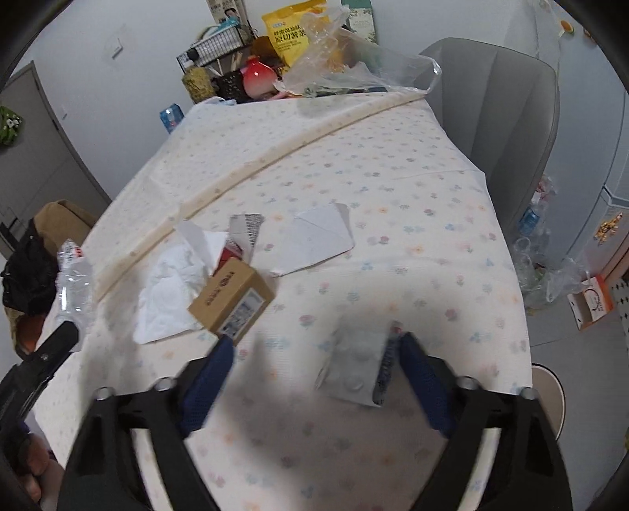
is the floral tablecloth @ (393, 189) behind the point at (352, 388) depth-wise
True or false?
true

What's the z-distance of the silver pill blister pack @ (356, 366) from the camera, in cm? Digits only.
12.2

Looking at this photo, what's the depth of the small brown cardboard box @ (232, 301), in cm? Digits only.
13.2

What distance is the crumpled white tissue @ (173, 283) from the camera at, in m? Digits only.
0.151

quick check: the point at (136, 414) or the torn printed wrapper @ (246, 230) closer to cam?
point at (136, 414)

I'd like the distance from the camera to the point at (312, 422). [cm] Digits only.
11.1

